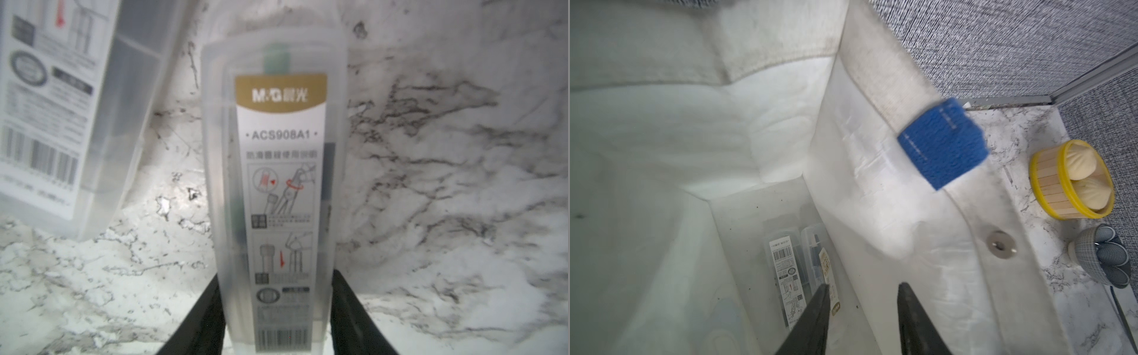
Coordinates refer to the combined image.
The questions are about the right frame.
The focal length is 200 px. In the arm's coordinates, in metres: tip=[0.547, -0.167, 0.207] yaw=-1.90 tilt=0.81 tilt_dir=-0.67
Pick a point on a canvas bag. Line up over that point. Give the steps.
Canvas bag: at (907, 214)
Spot straight below the gripper: (814, 262)
Gap right in the picture ≈ 0.053 m
Gap up in the picture ≈ 0.042 m
Picture right, in the arm's axes = (cos(yaw), sin(yaw)) = (cos(-1.90), sin(-1.90)) = (-0.323, -0.946)
Picture up, in the arm's axes = (-sin(yaw), cos(yaw)) = (0.946, -0.323)
Move = gap right · picture right + gap up · picture up = 0.053 · (-0.323, -0.946) + 0.042 · (0.946, -0.323) = (0.023, -0.064) m
New position = tip + move = (0.547, -0.167) + (0.023, -0.064) = (0.570, -0.231) m
Length of the move = √(0.023² + (-0.064)²) = 0.068 m
Lined up already (within 0.02 m)? 0.068 ≥ 0.02, so no
